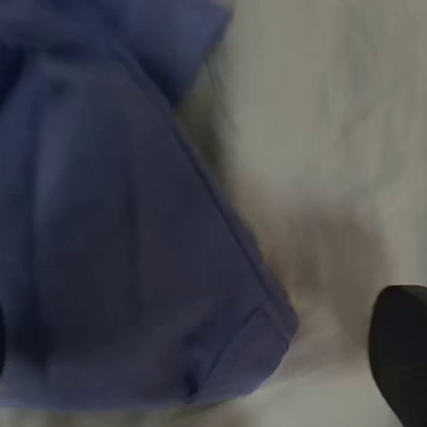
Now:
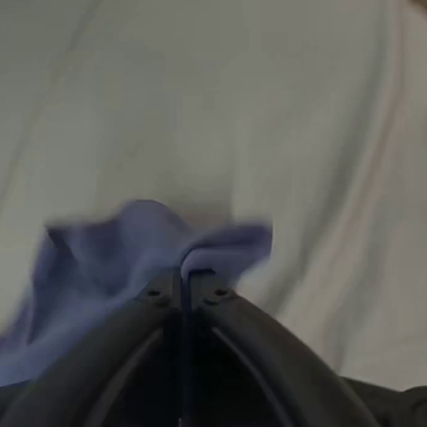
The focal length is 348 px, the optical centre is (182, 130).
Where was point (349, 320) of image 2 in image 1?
out of view
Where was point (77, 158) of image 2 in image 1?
out of view
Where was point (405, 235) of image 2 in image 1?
out of view
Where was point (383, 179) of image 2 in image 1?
out of view
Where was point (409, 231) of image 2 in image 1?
out of view
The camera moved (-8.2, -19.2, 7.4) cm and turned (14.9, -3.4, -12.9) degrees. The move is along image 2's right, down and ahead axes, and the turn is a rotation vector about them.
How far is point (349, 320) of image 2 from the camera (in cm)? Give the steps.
In image 1: out of view, so can't triangulate
Depth: about 15.5 cm
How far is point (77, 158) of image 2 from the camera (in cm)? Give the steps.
In image 1: out of view, so can't triangulate
Depth: about 25.5 cm
